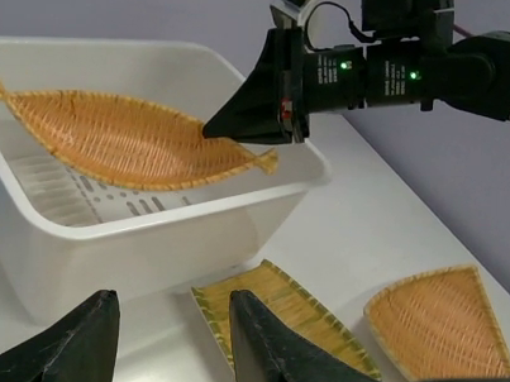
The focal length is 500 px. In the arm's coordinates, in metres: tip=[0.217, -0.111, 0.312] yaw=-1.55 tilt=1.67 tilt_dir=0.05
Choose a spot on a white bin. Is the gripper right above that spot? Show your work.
White bin: at (137, 251)
Where the gripper would land: below the picture
Offset right in the picture ~ 0.022 m
Offset up in the picture ~ 0.200 m
Picture right, in the arm's axes = (cos(yaw), sin(yaw)) = (cos(-1.55), sin(-1.55)) = (0.021, -1.000)
Picture up, in the arm's axes = (-sin(yaw), cos(yaw)) = (1.000, 0.021)
Move = offset right * picture right + offset up * picture up = 0.022 * (0.021, -1.000) + 0.200 * (1.000, 0.021) = (0.200, -0.018) m
New position = tip + move = (0.217, -0.111) + (0.200, -0.018) = (0.417, -0.129) m
Distance to move = sqrt(0.200**2 + (-0.018)**2) = 0.201 m
Lined up (within 0.02 m)? 0.201 >= 0.02, so no
